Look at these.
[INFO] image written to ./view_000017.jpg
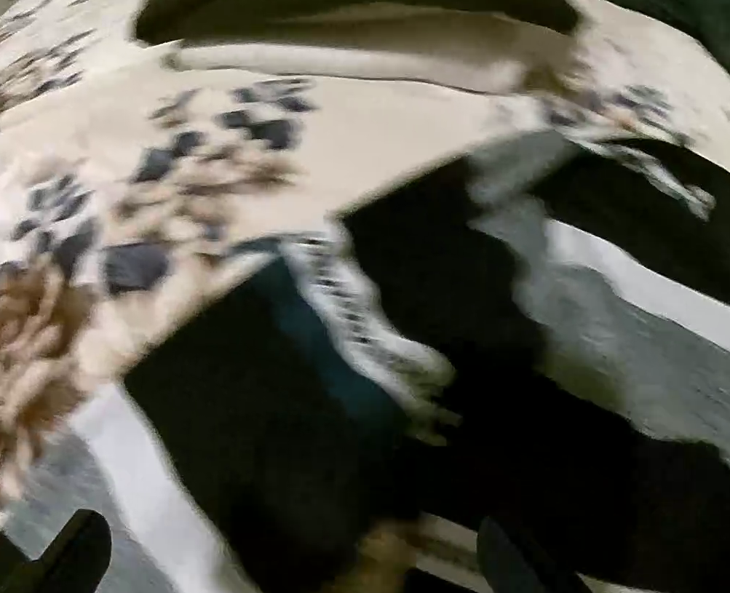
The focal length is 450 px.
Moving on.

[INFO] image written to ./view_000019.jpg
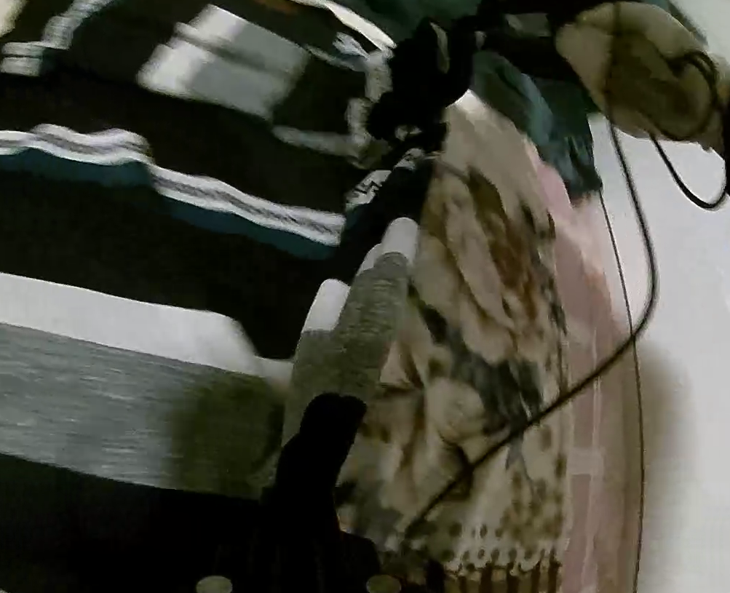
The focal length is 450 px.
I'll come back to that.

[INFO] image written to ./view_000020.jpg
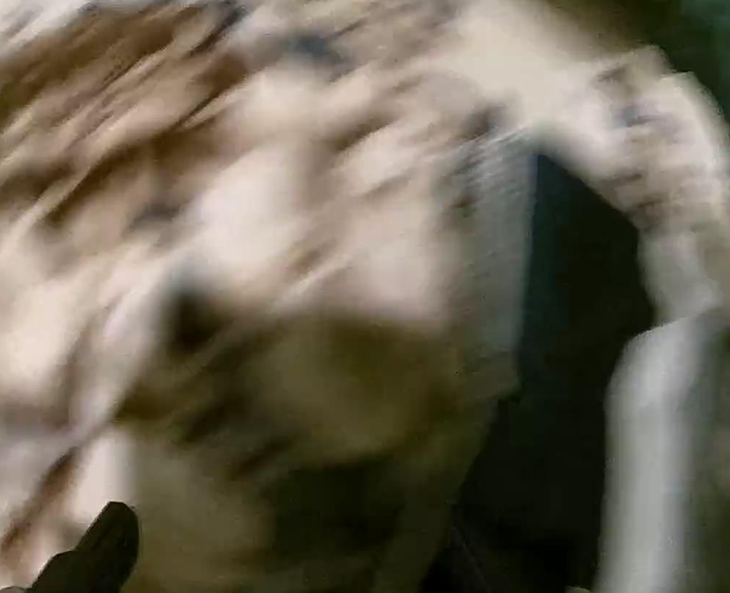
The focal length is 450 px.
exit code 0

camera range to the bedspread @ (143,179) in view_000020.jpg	16 centimetres
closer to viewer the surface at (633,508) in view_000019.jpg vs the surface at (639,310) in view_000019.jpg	The surface at (633,508) in view_000019.jpg
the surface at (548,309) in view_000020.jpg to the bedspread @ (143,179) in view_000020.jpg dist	19 centimetres
